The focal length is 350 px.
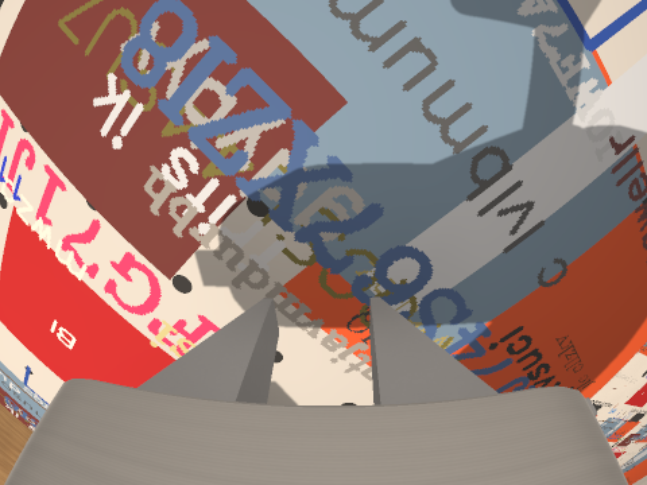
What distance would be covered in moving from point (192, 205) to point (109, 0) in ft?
0.253

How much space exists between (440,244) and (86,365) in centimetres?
20.1

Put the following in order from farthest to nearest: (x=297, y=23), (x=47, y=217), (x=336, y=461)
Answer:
(x=47, y=217)
(x=297, y=23)
(x=336, y=461)

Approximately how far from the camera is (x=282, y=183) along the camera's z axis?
10.4 cm

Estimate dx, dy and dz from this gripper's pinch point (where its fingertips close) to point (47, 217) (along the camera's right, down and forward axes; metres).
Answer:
(-0.120, -0.034, 0.008)

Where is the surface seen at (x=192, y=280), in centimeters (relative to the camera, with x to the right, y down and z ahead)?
(-5.0, 1.4, 12.4)

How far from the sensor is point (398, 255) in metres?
0.112

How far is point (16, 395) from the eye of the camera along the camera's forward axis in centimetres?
21.5

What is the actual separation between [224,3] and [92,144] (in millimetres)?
67

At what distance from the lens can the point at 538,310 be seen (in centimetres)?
11.9

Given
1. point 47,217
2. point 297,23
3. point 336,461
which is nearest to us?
point 336,461

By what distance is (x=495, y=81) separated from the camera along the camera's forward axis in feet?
0.272

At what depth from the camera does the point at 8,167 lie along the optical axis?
10.7 cm

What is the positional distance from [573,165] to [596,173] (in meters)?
0.011

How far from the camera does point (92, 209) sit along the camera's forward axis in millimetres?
113

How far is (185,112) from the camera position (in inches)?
3.74

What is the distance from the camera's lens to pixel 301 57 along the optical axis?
3.37 inches

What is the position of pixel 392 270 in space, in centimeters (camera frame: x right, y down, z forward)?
(2.3, 0.9, 11.5)

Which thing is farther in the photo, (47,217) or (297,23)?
(47,217)

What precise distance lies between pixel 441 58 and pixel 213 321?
124 millimetres

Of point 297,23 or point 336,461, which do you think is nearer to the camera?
point 336,461

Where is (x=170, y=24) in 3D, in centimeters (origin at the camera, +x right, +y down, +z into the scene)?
(-4.7, -6.4, 8.2)

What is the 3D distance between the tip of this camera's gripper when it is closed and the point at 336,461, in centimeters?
6.8

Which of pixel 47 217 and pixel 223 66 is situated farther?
pixel 47 217
